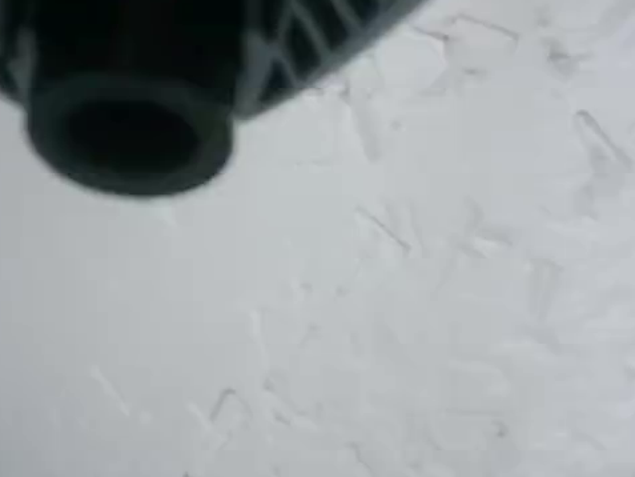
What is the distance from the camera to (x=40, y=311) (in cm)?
22.8

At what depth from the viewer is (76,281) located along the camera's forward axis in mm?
227

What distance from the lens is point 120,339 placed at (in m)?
0.230

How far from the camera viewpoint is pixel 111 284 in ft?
0.746

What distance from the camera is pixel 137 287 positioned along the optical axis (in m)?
0.228

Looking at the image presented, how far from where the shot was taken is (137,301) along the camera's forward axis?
228 millimetres

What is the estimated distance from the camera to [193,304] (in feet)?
0.750

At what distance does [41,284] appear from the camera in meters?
0.227

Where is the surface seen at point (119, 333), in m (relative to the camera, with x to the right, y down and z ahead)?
(-0.076, 0.037, 0.229)

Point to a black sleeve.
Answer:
(132, 123)

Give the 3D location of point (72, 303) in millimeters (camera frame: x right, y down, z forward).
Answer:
(-94, 25, 228)
